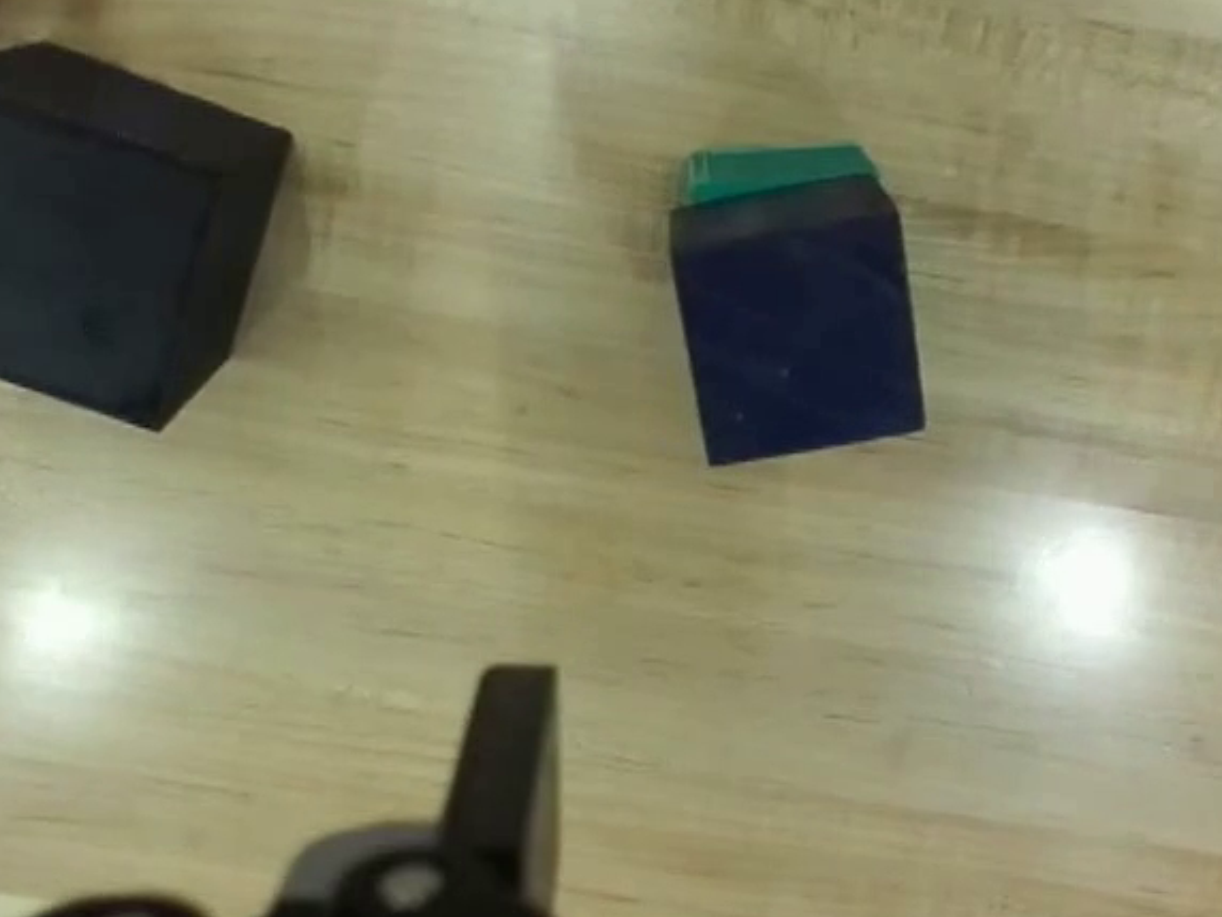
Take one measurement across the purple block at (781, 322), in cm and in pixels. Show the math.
Physical size ≈ 4.8 cm
Opposite edges: (686, 338), (909, 301)
Size in pixels = sqrt((909 - 686)^2 + (338 - 301)^2) = 226 px
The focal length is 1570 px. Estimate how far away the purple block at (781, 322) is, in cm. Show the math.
Distance = focal length * physical size / size in pixels = 1570 * 4.8 / 226 = 33.3 cm
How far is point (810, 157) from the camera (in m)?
0.41
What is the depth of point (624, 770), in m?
0.48
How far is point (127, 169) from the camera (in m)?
0.35
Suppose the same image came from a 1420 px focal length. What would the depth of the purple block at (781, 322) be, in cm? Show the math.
Distance = focal length * physical size / size in pixels = 1420 * 4.8 / 226 = 30.2 cm
